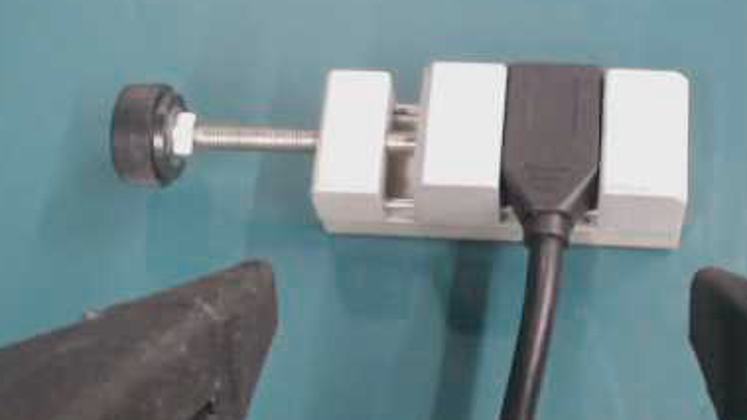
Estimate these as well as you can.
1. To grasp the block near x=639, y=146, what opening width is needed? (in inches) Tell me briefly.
Maybe 0.6 in.
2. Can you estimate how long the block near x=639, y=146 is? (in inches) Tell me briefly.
Maybe 1.2 in.
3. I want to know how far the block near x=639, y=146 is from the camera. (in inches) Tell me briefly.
About 8.2 in from the camera.
